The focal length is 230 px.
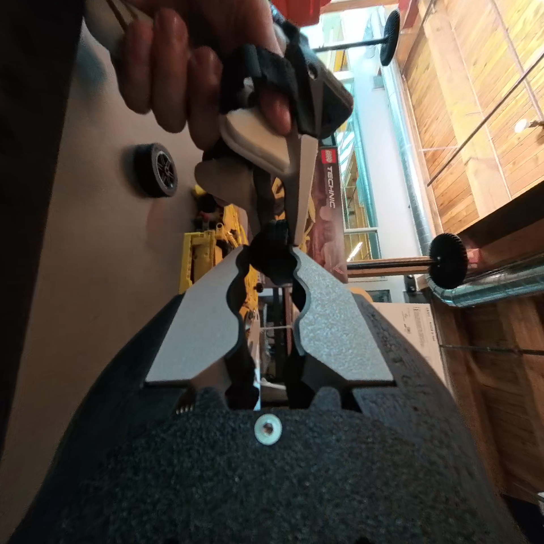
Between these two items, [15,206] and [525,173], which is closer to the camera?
[15,206]

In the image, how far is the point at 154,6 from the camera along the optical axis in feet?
0.426

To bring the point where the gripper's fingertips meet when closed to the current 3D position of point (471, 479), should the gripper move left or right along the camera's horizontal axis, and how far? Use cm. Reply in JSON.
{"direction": "right", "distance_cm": 4.1}

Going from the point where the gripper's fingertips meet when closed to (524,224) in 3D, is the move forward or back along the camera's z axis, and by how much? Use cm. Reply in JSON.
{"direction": "forward", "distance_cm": 186.4}

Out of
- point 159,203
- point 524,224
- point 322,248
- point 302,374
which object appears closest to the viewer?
point 302,374

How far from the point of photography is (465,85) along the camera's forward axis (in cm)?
322.2

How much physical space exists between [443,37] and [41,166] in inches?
221.90

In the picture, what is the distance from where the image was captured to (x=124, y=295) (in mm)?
161

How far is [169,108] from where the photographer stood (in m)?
0.142

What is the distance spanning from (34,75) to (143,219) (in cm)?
10.1

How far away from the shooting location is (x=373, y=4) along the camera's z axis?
3822 mm

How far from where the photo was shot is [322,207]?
621 mm

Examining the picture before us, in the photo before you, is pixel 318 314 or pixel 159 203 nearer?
pixel 318 314

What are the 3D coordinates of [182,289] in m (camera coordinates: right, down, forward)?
(-0.093, 0.018, 0.238)

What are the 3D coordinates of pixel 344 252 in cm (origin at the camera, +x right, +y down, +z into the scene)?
(19.5, -5.4, 61.3)

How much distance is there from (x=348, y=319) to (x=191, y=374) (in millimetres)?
54

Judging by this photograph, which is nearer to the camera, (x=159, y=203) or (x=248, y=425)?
(x=248, y=425)

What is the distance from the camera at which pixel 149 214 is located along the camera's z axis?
0.196 meters

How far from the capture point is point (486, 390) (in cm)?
323.0

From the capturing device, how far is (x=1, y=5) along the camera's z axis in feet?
0.267

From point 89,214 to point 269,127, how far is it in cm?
11.8

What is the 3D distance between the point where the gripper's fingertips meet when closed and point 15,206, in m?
0.116

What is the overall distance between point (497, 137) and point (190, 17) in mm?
4290

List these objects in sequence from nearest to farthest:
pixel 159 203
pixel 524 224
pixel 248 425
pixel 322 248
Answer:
1. pixel 248 425
2. pixel 159 203
3. pixel 322 248
4. pixel 524 224

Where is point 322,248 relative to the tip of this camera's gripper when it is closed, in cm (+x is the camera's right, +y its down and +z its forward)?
(13.6, -4.7, 46.0)

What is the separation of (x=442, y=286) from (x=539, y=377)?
1773mm

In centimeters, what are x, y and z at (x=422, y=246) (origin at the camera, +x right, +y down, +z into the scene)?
(215.7, -36.7, 326.3)
